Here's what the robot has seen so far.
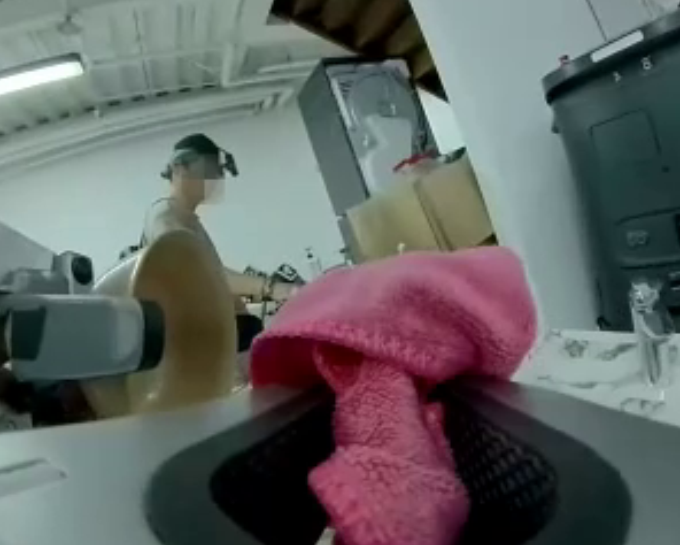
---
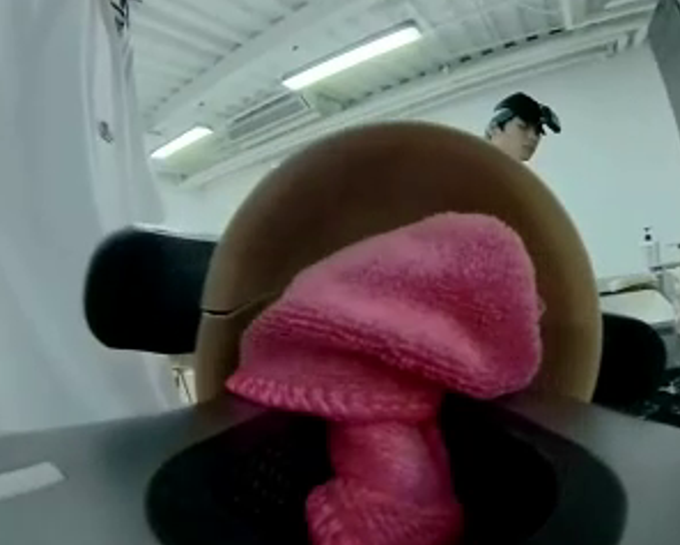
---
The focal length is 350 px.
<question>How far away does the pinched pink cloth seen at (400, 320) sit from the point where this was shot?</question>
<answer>3.0 in</answer>
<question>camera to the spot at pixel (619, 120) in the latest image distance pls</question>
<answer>86.5 in</answer>
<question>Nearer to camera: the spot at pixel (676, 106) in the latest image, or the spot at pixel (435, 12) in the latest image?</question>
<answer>The spot at pixel (676, 106) in the latest image</answer>
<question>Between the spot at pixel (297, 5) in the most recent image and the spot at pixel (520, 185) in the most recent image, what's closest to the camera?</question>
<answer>The spot at pixel (520, 185) in the most recent image</answer>
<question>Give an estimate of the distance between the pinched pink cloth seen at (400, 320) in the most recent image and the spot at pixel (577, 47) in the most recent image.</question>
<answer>132.1 in</answer>
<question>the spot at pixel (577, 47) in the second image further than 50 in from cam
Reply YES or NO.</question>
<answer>YES</answer>
